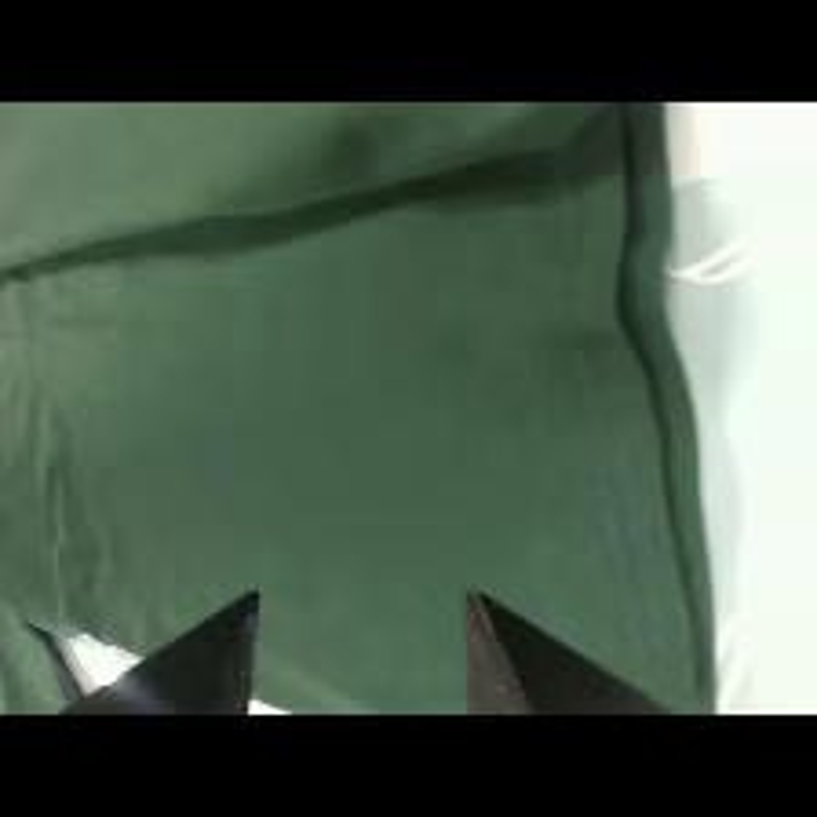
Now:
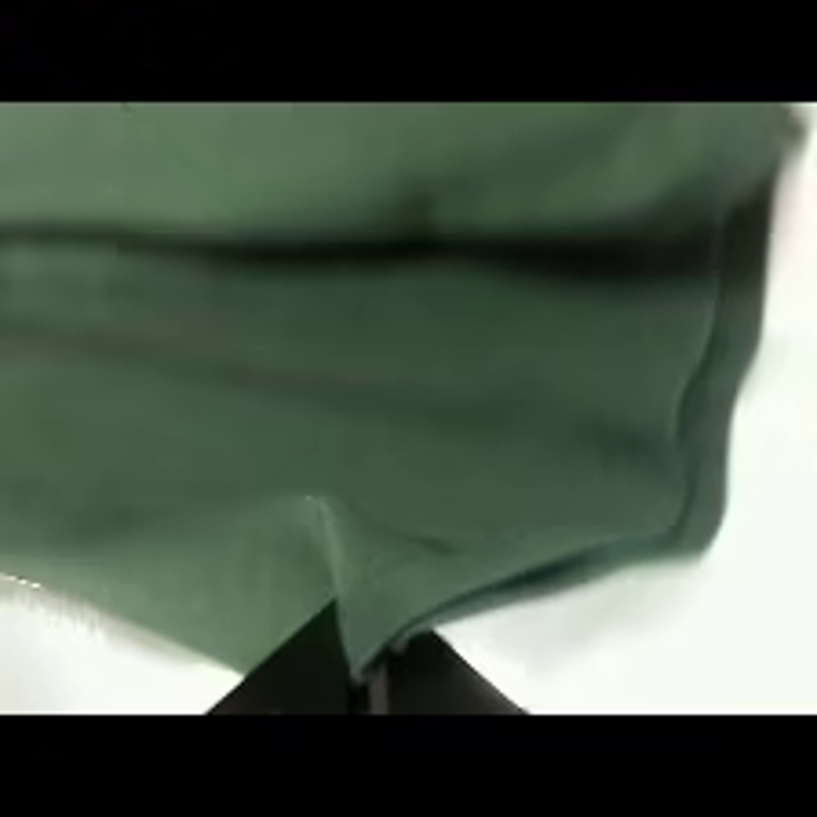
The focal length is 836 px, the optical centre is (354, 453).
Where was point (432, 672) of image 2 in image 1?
on the gripper
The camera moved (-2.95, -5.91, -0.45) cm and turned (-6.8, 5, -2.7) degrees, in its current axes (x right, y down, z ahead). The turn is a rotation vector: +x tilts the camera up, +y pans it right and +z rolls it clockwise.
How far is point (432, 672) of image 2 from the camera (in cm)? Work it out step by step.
Same point in image 1: it moves with the camera, so can't triangulate
Estimated depth ≈ 14.7 cm
